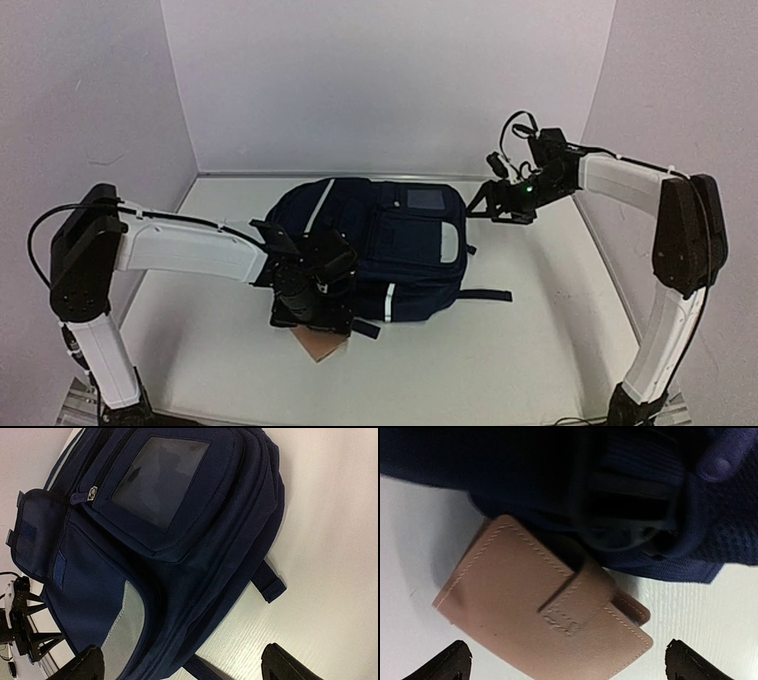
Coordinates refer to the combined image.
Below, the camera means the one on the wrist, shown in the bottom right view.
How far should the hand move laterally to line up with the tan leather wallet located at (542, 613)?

Close to 1.4 cm to the left.

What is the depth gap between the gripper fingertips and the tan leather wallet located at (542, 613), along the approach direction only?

The tan leather wallet located at (542, 613): 1.7 cm.

